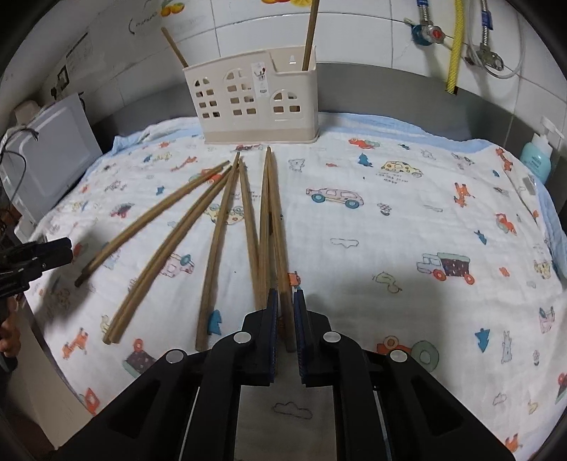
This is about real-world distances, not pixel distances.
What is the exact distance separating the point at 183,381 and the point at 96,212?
1.118 feet

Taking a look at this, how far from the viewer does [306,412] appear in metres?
0.093

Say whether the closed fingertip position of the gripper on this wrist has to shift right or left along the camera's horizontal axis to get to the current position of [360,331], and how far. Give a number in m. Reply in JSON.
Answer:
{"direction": "right", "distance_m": 0.047}

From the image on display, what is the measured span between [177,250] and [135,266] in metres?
0.051

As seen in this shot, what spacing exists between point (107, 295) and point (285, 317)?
0.173 meters

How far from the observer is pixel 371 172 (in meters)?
0.227

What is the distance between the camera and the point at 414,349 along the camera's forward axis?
0.107 meters

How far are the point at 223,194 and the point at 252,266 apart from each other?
9.7 cm

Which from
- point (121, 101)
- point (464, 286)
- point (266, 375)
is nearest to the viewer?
point (266, 375)

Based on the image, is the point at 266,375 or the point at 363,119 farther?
the point at 363,119

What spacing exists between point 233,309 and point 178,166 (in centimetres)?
25.4

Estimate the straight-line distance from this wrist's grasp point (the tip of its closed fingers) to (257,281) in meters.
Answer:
0.031

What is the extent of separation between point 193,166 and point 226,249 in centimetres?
17.5

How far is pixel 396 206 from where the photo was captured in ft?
0.622

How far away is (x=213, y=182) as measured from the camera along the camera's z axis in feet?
0.781

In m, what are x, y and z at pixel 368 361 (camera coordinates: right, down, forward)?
(0.033, 0.046, 0.070)

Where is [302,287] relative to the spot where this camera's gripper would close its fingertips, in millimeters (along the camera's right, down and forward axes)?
(13, -5, 18)

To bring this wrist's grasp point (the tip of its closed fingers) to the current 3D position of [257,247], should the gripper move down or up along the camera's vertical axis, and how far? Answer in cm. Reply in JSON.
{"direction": "up", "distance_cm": 3.1}

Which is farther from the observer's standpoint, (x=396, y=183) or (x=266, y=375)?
(x=396, y=183)

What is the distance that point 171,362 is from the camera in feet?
0.207

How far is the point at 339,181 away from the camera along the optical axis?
0.727 ft

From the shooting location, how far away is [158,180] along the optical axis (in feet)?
0.902

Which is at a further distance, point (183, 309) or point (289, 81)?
point (289, 81)

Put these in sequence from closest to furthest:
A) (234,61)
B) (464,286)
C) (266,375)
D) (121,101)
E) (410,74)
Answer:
(266,375)
(464,286)
(234,61)
(410,74)
(121,101)

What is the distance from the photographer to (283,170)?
0.244m

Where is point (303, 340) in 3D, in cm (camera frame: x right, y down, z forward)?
(0.8, 4.0, 8.2)

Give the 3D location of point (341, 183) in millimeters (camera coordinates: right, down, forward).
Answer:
(61, -61, 218)
